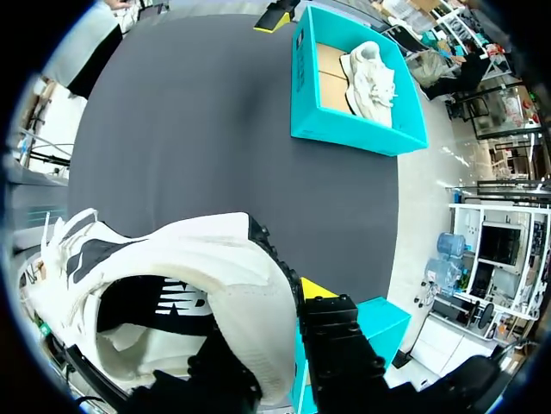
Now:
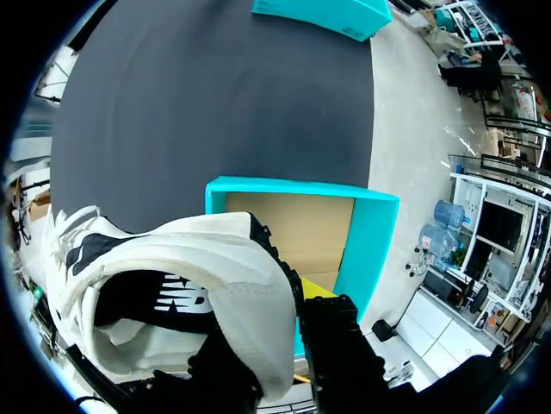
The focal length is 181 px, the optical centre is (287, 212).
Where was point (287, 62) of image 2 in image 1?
[334, 211]
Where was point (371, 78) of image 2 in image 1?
[397, 199]
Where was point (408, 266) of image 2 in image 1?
[416, 300]
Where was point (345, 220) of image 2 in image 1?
hidden
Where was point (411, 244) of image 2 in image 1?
[417, 280]
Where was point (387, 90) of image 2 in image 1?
hidden
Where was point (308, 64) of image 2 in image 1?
[351, 207]
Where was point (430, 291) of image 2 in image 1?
[440, 315]
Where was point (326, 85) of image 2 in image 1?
[364, 226]
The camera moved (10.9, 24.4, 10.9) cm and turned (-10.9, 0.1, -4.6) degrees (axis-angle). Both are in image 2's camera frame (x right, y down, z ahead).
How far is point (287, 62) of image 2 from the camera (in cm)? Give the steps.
Same point in image 1: (334, 211)
Lens distortion: too large to triangulate
Depth ≈ 28.5 cm
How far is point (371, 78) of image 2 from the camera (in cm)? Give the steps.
Same point in image 1: (397, 199)
Lens distortion: too large to triangulate
Depth ≈ 33.3 cm
